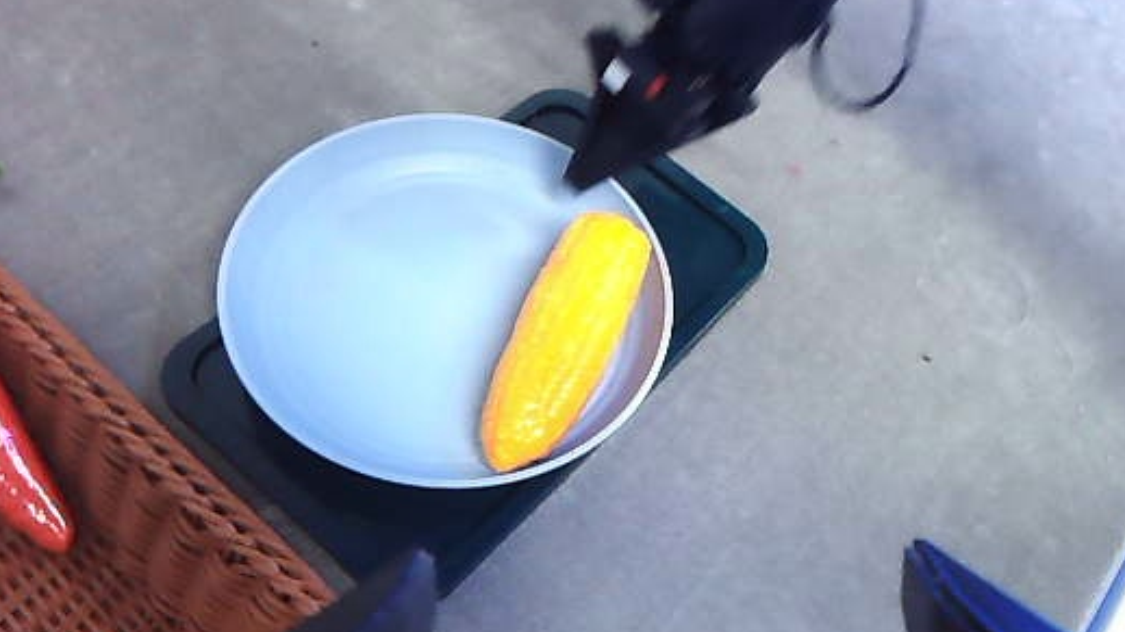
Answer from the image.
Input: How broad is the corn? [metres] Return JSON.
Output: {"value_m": 0.047}
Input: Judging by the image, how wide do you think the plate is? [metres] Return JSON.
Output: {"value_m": 0.203}
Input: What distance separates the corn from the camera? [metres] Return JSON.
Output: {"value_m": 0.450}
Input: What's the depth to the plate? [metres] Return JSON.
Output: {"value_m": 0.493}
